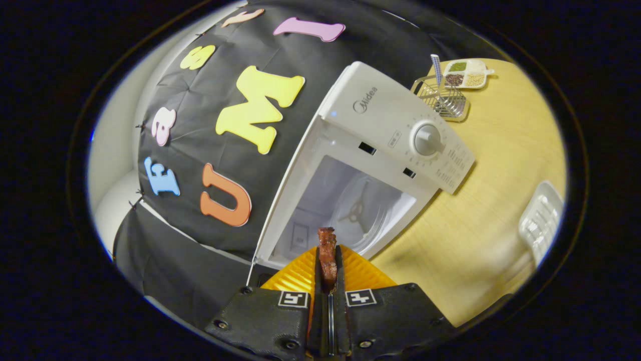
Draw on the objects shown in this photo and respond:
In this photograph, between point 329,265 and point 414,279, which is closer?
point 329,265

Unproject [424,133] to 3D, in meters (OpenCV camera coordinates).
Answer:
(0.121, -0.069, 0.152)

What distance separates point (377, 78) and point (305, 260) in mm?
205

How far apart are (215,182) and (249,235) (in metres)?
0.35

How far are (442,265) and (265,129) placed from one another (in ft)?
2.32

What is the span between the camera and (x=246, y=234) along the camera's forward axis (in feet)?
2.34

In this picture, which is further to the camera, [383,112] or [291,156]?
[291,156]

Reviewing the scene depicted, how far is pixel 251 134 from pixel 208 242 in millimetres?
744

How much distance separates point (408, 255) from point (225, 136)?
781 millimetres

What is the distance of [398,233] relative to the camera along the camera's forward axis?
0.994ft

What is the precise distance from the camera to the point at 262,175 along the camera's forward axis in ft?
2.05

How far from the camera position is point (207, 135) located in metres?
0.55

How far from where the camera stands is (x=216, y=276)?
52.9 cm

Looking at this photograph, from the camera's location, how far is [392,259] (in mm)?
283

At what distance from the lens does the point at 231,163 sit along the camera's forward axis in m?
0.59

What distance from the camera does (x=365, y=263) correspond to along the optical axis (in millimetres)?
103

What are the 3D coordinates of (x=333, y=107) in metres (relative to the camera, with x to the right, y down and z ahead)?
(0.011, -0.087, 0.140)

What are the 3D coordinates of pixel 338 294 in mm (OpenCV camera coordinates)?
(9, 67, 67)

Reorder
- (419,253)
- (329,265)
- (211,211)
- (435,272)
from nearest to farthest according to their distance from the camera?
(329,265), (435,272), (419,253), (211,211)

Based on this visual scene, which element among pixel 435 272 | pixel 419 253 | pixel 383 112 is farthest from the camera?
pixel 419 253

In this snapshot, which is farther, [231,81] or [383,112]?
[231,81]

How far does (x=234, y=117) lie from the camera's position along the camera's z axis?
54.5cm

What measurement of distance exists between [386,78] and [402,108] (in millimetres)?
41
